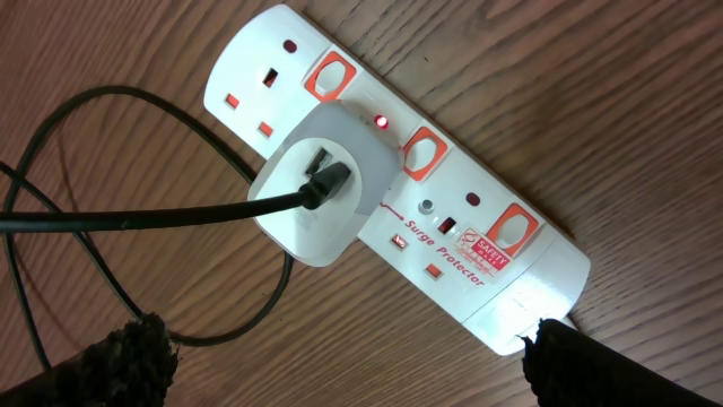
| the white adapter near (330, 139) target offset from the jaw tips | 1.1 cm to the left, 3.5 cm up, 6.5 cm forward |
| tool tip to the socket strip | 9.1 cm |
